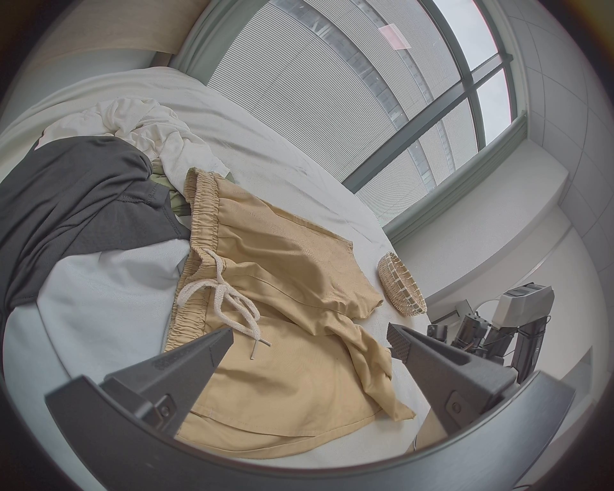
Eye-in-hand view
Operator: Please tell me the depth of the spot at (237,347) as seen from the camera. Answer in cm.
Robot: 14.8 cm.
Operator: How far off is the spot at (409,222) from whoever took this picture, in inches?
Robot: Its depth is about 65.9 in.
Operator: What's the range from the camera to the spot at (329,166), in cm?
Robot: Roughly 129.1 cm.
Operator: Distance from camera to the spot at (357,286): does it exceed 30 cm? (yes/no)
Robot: Yes
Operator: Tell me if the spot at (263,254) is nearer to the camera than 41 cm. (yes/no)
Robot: Yes
